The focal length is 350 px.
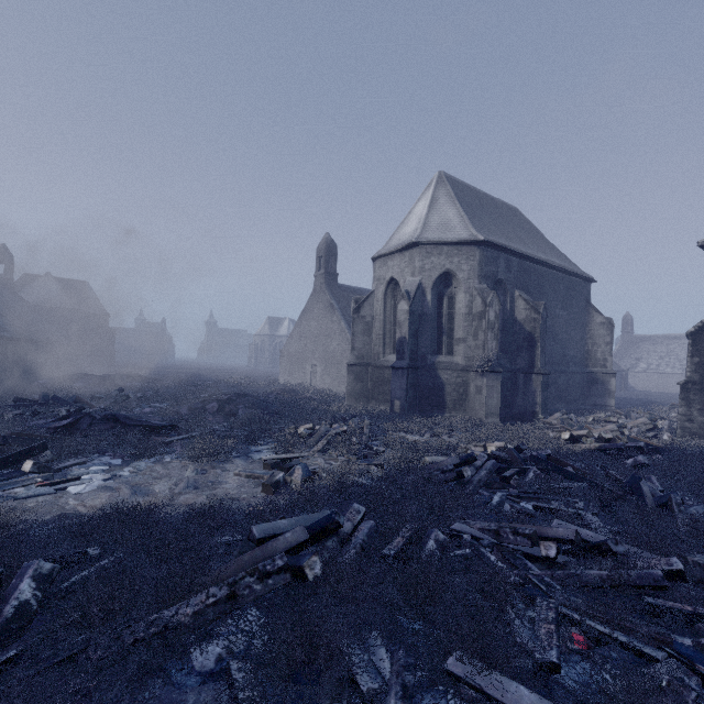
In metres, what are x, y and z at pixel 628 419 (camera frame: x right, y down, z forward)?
(12.13, 2.97, 15.43)

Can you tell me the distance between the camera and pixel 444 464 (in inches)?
276

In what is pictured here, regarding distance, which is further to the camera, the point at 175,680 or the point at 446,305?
the point at 446,305

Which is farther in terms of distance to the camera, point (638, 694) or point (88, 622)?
point (88, 622)

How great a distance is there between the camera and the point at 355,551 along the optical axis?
12.0ft

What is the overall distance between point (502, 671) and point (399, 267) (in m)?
14.6

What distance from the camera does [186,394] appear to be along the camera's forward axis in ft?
61.2

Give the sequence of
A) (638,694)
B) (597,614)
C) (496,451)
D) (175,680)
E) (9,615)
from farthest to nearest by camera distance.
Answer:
(496,451), (597,614), (9,615), (175,680), (638,694)

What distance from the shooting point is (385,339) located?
54.7 ft

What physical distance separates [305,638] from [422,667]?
91cm

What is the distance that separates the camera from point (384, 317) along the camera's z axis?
16703 millimetres

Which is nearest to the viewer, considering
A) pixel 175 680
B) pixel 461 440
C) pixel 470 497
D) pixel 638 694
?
pixel 638 694

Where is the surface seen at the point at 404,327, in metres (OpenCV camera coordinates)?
(2.09, -0.99, 14.10)

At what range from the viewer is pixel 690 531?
16.2 ft

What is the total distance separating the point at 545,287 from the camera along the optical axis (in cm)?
1752

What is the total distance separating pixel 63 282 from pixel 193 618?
61.7 metres

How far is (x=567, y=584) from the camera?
3756 millimetres

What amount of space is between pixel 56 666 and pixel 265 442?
728cm

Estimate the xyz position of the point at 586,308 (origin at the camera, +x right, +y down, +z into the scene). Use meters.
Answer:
(13.28, -2.46, 19.91)

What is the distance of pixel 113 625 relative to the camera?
288 centimetres

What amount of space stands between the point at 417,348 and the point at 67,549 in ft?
42.0

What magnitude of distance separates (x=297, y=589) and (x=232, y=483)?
388 centimetres

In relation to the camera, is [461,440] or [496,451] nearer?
[496,451]
